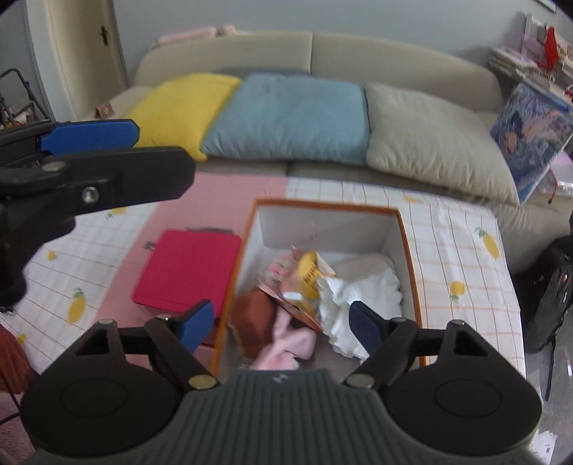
Along the camera's viewing axis, the cloth-covered bench at 458,250 is 18 in out.
Looking through the camera, the sofa at 394,53 is about 36 in away.
In terms of distance to the camera, between the spot at 288,63 and the orange-rimmed box at 404,246 the larger belongs to the spot at 288,63.
The estimated depth of the spot at 448,268 from the camera is 17 in.
